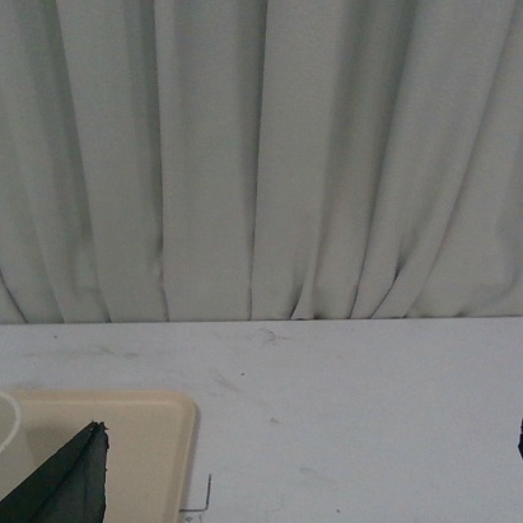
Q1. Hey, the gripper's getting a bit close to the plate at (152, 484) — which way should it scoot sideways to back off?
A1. right

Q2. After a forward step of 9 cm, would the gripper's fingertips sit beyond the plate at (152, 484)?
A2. no

